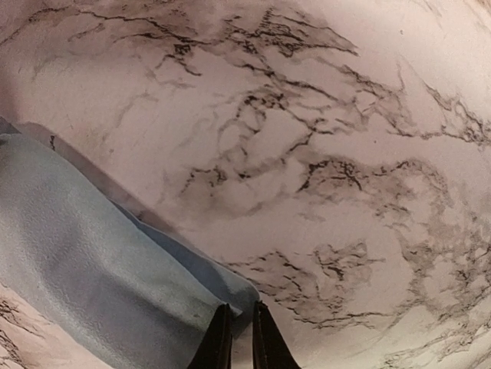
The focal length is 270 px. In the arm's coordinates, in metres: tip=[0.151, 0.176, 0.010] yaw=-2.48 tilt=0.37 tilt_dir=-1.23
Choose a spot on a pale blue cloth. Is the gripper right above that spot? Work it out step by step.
Pale blue cloth: at (132, 294)
Spot straight below the gripper: (241, 314)
Error right in the picture: about -0.040 m
Error up in the picture: about 0.014 m
Picture right, in the arm's axes = (cos(yaw), sin(yaw)) = (cos(-2.48), sin(-2.48)) = (-0.789, -0.614)
Picture up, in the arm's axes = (-sin(yaw), cos(yaw)) = (0.614, -0.789)
Move = error right * picture right + error up * picture up = -0.040 * (-0.789, -0.614) + 0.014 * (0.614, -0.789) = (0.040, 0.014) m
Goal = tip + move = (0.151, 0.176) + (0.040, 0.014) = (0.191, 0.190) m
Distance to move = sqrt(0.040^2 + 0.014^2) = 0.042 m
Lined up (within 0.02 m)? 0.042 >= 0.02, so no
